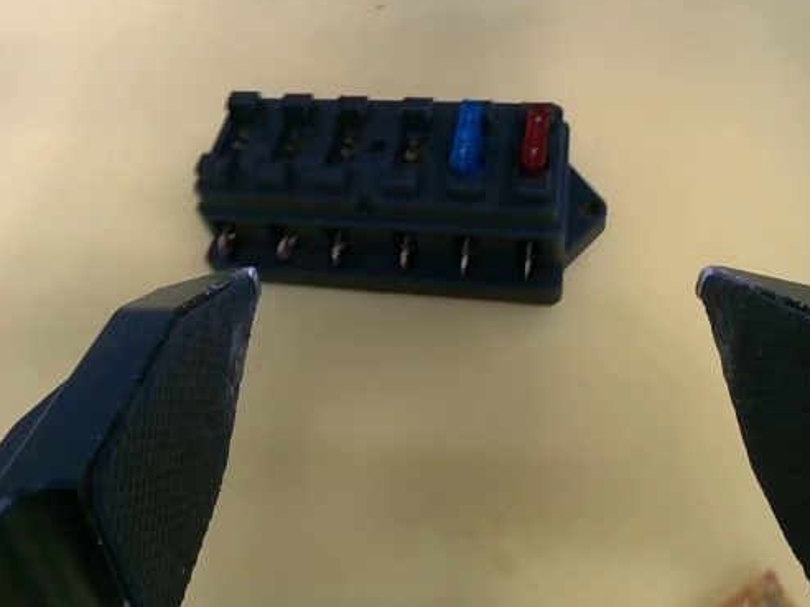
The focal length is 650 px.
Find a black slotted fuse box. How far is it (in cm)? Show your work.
Pixel: (414, 196)
Opposite edges: (197, 188), (605, 206)
Span in the image = sqrt((605 - 197)^2 + (206 - 188)^2) = 408 px
Real span: about 10.2 cm
Depth = focal length * real span / span in the image = 650 * 10.2 / 408 = 16.2 cm
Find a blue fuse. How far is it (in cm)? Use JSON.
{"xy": [465, 158], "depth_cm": 14.9}
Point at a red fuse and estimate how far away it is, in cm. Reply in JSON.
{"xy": [539, 117], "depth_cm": 15.3}
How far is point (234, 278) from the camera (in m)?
0.093
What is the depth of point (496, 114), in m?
0.161
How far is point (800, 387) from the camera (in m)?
0.075
